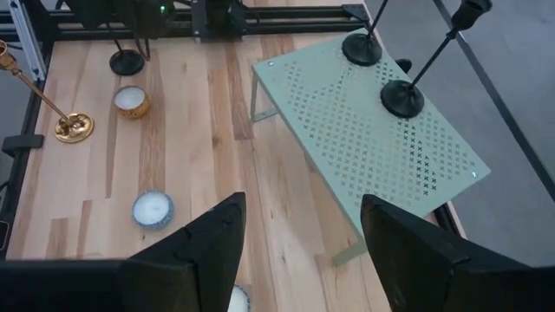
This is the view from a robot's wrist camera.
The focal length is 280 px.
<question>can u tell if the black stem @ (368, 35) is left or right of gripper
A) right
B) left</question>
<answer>A)</answer>
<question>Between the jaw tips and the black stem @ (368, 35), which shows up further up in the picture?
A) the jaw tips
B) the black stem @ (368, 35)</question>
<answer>B)</answer>
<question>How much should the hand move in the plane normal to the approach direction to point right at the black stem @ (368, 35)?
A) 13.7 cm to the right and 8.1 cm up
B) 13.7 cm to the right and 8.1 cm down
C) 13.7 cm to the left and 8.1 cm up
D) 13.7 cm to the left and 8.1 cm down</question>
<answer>A)</answer>
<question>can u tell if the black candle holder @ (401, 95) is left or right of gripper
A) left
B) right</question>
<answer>B)</answer>
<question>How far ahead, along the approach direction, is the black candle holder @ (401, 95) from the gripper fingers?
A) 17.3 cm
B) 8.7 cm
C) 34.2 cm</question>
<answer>C)</answer>
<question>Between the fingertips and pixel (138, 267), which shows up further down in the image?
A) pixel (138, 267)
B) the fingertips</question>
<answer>A)</answer>
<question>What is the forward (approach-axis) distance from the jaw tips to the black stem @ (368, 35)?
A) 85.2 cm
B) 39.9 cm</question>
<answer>B)</answer>
